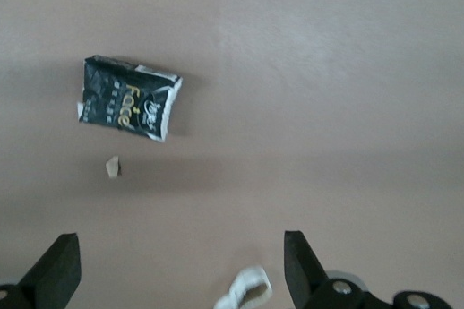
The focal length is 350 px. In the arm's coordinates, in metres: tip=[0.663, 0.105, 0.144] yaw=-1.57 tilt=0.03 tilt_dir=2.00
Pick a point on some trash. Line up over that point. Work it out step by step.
Trash: pixel (126, 97)
Where the gripper would land: (196, 157)
Offset right in the image ≈ -0.052 m
Offset up in the image ≈ 0.058 m
Image right, in the arm's axes = (cos(yaw), sin(yaw)) = (cos(-1.57), sin(-1.57)) = (0.001, -1.000)
Image up, in the arm's axes = (-sin(yaw), cos(yaw)) = (1.000, 0.001)
Move = offset right * image right + offset up * image up = -0.052 * (0.001, -1.000) + 0.058 * (1.000, 0.001) = (0.058, 0.052) m
Target = tip + move = (0.663, 0.105) + (0.058, 0.052) = (0.721, 0.157) m
Distance to move = sqrt(0.058^2 + 0.052^2) = 0.078 m
Lined up to begin with (within 0.02 m)? 0.078 >= 0.02, so no
